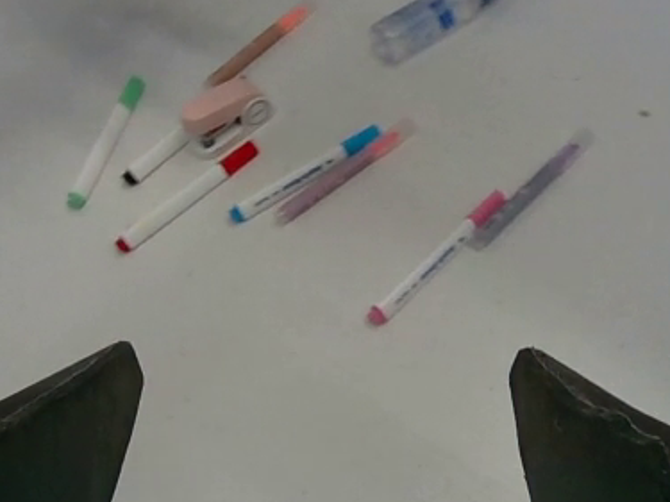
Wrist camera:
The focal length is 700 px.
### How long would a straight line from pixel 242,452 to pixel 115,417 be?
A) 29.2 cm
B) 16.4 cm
A

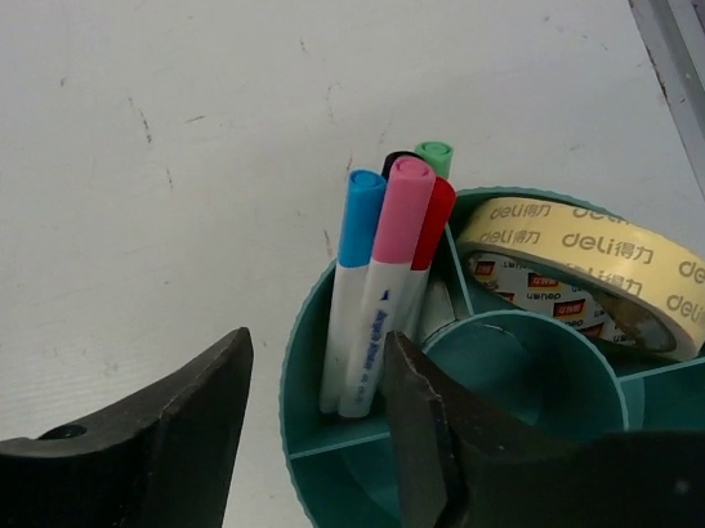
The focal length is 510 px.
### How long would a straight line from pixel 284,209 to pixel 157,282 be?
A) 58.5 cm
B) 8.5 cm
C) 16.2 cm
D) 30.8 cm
B

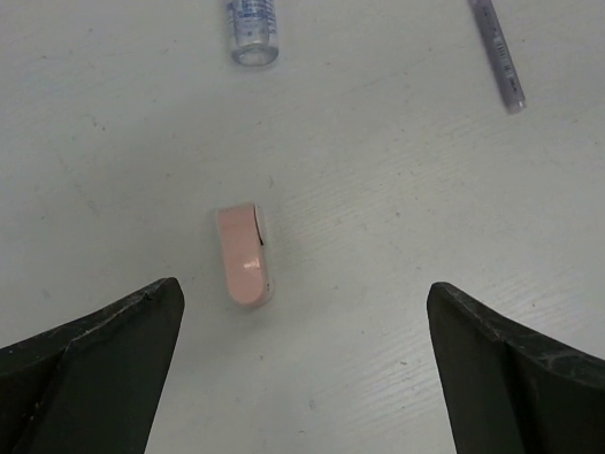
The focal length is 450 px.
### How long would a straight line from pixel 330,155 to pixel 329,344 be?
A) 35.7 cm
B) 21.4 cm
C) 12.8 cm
C

